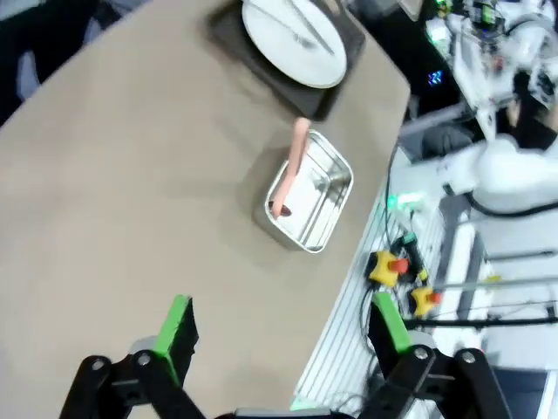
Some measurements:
1. Quick one: depth of the point at <107, 230>?
36.4 cm.
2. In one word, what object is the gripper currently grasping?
Nothing
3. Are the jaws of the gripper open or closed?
The jaws are open.
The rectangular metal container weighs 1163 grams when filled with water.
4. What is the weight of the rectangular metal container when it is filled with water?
1163 grams
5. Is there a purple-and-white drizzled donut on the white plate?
No, there is no donut on the plate.
